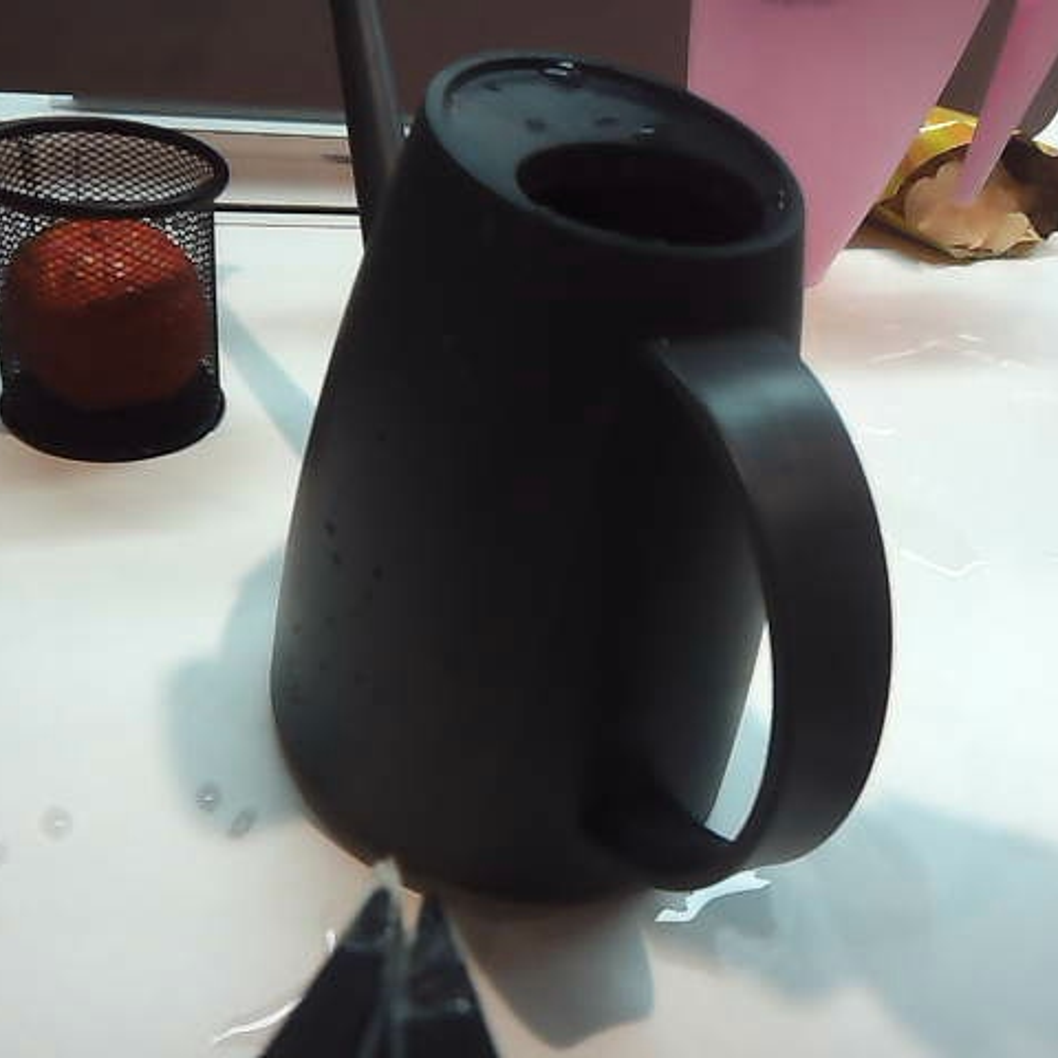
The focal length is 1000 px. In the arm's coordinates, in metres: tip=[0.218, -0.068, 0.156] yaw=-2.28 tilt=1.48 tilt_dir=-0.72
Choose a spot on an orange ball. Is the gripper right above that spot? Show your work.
Orange ball: pixel (106, 287)
Going straight down, the gripper lands: below the picture
Gap right in the picture ≈ -0.121 m
Gap up in the picture ≈ 0.268 m
Picture right, in the arm's axes = (cos(yaw), sin(yaw)) = (cos(-2.28), sin(-2.28)) = (-0.651, -0.759)
Picture up, in the arm's axes = (-sin(yaw), cos(yaw)) = (0.759, -0.651)
Move = gap right · picture right + gap up · picture up = -0.121 · (-0.651, -0.759) + 0.268 · (0.759, -0.651) = (0.282, -0.083) m
Goal = tip + move = (0.218, -0.068) + (0.282, -0.083) = (0.500, -0.151) m
Distance to move = √(0.282² + (-0.083)²) = 0.294 m
Lined up (within 0.02 m)? 0.294 ≥ 0.02, so no
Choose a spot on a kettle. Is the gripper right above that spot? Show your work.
Kettle: pixel (523, 505)
Going straight down, the gripper lands: below the picture
Gap right in the picture ≈ 0.015 m
Gap up in the picture ≈ 0.107 m
Picture right, in the arm's axes = (cos(yaw), sin(yaw)) = (cos(-2.28), sin(-2.28)) = (-0.651, -0.759)
Picture up, in the arm's axes = (-sin(yaw), cos(yaw)) = (0.759, -0.651)
Move = gap right · picture right + gap up · picture up = 0.015 · (-0.651, -0.759) + 0.107 · (0.759, -0.651) = (0.071, -0.081) m
Goal = tip + move = (0.218, -0.068) + (0.071, -0.081) = (0.289, -0.149) m
Distance to move = √(0.071² + (-0.081)²) = 0.108 m
Lined up (within 0.02 m)? 0.108 ≥ 0.02, so no
